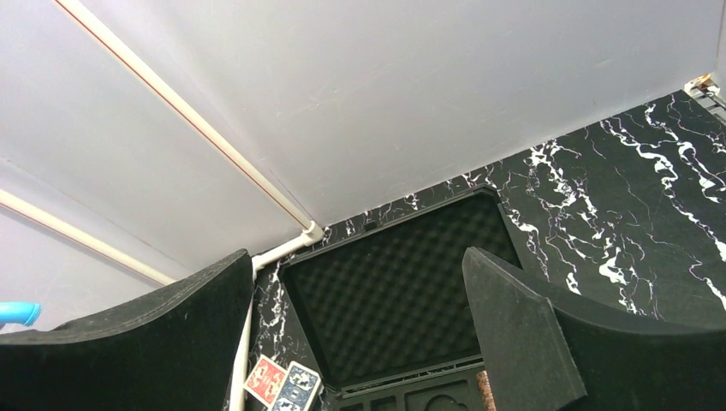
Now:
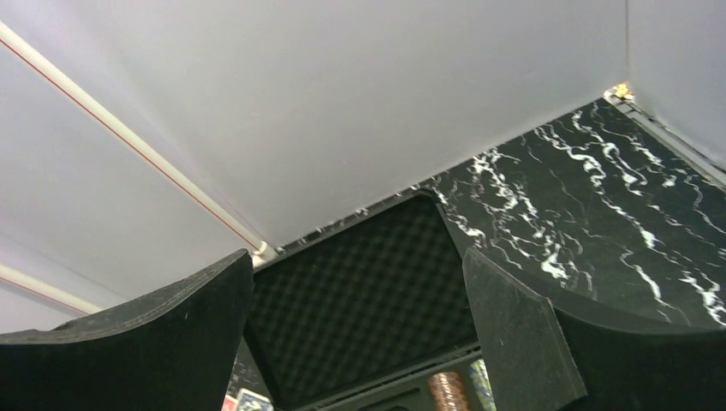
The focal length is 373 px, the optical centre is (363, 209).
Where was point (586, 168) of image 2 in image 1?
[657, 168]
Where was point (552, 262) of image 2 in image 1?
[610, 266]
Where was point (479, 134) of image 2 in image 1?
[539, 125]
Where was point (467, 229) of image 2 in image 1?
[519, 224]
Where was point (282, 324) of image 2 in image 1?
[335, 307]
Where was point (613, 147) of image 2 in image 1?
[690, 147]
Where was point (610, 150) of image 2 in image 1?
[686, 150]
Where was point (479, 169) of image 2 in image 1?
[535, 162]
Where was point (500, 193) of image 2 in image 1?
[558, 188]
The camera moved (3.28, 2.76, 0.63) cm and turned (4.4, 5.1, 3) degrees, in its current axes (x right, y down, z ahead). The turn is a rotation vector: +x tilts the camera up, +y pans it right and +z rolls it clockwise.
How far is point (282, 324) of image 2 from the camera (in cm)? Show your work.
Match in image 1: (335, 307)
Lens distortion: small
With the camera's turn undone = (335, 307) rotated by (-4.4, -5.1, -3) degrees = (306, 342)
Disparity in x = 306 - 282 = 24 px
Pixels from centre = 306 - 363 = -57 px
Depth = (focal length × move right - pixels from centre × move ahead) / disparity = (373 × 3.28 - (-57) × 0.63) / 24 = (1223.44 - (-35.91)) / 24 = 1259.35 / 24 = 52.5 cm
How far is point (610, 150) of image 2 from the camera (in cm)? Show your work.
Match in image 1: (686, 150)
Lens distortion: small
With the camera's turn undone = (686, 150) rotated by (-4.4, -5.1, -3) degrees = (627, 167)
Disparity in x = 627 - 610 = 17 px
Pixels from centre = 627 - 363 = 264 px
Depth = (focal length × move right - pixels from centre × move ahead) / disparity = (373 × 3.28 - 264 × 0.63) / 17 = (1223.44 - 166.32) / 17 = 1057.12 / 17 = 62.2 cm
